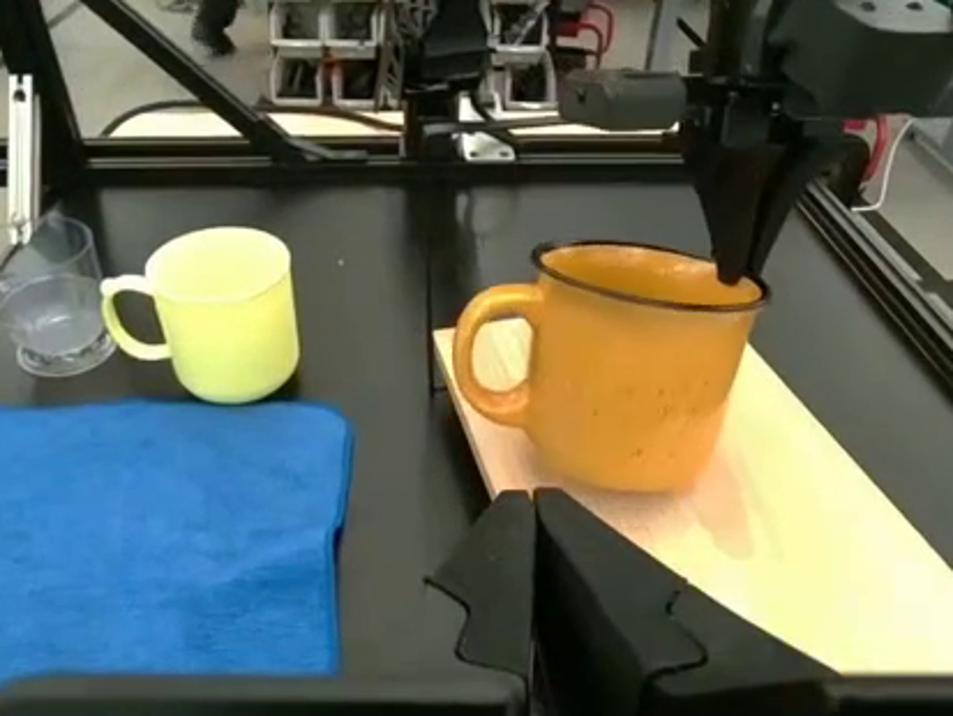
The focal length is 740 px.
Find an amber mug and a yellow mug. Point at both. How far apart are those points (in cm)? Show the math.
Amber mug: pixel (633, 315), depth ≈ 33.1 cm
Yellow mug: pixel (218, 282), depth ≈ 46.9 cm
Gap in the image plane ≈ 23.3 cm
Depth gap = 46.9 − 33.1 = 13.8 cm
Distance = √(gap in the image plane² + depth gap²) = √(23.3² + 13.8²) = 27.1 cm
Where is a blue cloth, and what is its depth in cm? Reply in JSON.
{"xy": [86, 539], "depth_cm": 40.5}
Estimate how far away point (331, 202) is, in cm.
69.9
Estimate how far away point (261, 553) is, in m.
0.40
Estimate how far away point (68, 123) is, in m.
0.68
